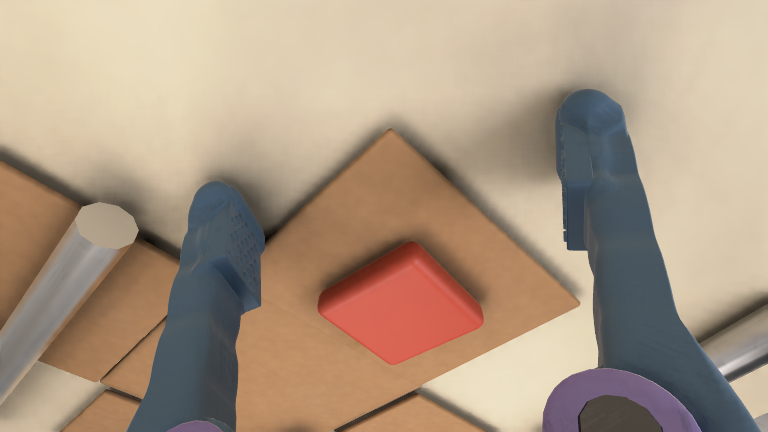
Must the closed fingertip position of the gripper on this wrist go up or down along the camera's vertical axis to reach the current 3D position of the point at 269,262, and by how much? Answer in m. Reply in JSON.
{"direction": "down", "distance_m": 0.031}

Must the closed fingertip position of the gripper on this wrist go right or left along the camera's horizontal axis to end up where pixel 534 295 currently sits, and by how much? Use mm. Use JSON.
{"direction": "right", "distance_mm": 56}

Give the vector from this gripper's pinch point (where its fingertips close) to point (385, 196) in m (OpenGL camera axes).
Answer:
(-0.003, -0.007, 0.001)

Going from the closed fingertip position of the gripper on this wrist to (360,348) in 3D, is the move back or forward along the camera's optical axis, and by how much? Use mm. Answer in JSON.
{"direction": "forward", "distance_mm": 51}

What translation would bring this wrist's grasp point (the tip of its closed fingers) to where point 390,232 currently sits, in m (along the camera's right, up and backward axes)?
(-0.001, -0.019, -0.008)

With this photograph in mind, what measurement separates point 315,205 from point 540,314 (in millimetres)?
103

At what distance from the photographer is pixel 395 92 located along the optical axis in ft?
0.39

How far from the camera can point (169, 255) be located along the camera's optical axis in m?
0.15

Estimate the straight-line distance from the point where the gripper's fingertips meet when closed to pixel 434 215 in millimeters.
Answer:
19

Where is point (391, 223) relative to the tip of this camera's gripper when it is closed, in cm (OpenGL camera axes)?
(-0.1, -1.6, -0.6)

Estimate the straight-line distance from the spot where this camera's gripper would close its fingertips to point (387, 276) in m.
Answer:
0.04

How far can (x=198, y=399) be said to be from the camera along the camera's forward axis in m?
0.08

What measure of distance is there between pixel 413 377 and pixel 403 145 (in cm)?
12.7

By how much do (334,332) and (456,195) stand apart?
8.6 cm

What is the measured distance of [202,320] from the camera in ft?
0.31

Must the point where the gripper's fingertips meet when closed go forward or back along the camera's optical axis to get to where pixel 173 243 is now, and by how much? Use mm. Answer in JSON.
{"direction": "forward", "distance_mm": 21}

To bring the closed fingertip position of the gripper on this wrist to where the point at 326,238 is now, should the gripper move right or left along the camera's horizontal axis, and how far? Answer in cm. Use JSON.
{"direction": "left", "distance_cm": 2.4}

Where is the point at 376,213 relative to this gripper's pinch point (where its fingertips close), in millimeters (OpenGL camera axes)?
(-6, -13, -3)

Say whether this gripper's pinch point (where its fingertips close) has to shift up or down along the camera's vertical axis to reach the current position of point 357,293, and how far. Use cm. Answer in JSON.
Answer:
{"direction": "down", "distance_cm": 4.1}

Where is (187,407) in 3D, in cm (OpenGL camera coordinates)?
(-3.6, -3.5, -7.5)
